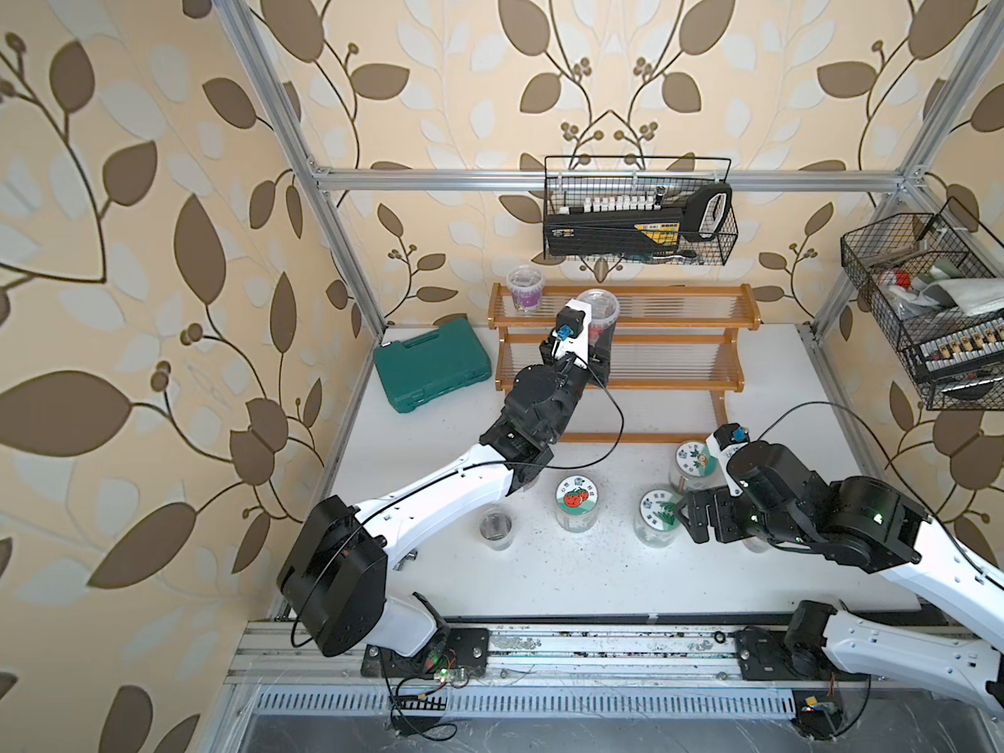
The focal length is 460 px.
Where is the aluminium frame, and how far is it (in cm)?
(317, 185), 93.7 cm
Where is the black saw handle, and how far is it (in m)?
(701, 196), 0.840 m
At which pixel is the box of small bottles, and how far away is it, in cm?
(1000, 340), 66.3 cm
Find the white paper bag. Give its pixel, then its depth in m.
(974, 295), 0.649 m
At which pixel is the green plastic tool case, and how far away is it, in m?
(420, 370), 1.104 m
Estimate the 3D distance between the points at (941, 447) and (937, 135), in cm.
57.6
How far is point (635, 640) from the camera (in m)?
0.77
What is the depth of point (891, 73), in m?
0.80
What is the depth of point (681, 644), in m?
0.77
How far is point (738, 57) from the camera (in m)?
0.79
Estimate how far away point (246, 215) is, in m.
0.78
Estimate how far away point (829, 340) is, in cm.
124.3
